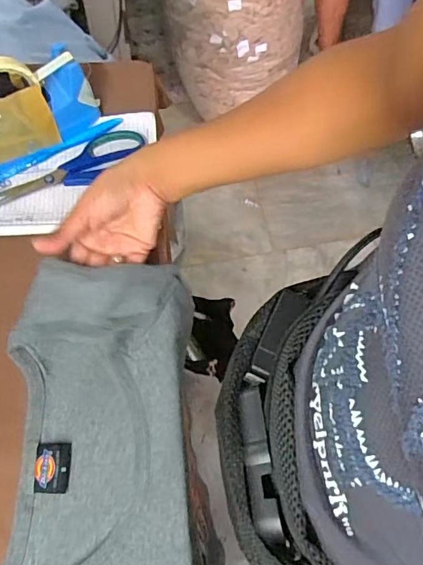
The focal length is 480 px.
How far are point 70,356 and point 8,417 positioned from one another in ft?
0.253

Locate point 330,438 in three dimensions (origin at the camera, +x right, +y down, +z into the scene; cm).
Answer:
(6.9, 9.1, 28.0)

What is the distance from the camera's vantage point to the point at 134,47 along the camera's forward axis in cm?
175.2

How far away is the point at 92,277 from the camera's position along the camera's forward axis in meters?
0.429

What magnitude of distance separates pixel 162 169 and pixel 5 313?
21.3 cm

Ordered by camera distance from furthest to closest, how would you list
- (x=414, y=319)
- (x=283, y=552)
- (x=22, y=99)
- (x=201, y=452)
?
1. (x=201, y=452)
2. (x=22, y=99)
3. (x=283, y=552)
4. (x=414, y=319)

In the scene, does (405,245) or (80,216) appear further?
(80,216)

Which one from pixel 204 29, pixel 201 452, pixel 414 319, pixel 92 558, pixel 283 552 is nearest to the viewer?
pixel 414 319

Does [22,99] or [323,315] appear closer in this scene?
[323,315]

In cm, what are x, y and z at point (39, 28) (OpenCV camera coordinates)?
(-26.9, -39.3, 75.2)

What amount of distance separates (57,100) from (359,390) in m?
0.425

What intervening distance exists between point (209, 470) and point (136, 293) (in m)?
0.591

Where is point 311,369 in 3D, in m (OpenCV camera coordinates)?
(0.063, 0.056, 0.310)

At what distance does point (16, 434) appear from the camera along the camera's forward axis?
41.4cm

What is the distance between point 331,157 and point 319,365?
18.9cm

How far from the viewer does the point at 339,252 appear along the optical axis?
4.780 feet

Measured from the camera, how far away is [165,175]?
424 millimetres

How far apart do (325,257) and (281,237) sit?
14.9 cm

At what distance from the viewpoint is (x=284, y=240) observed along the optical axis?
1.504 m

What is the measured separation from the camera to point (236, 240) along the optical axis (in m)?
1.484

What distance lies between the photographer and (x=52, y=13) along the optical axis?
2.586ft

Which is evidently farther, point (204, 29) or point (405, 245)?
point (204, 29)

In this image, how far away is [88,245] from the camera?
17.84 inches
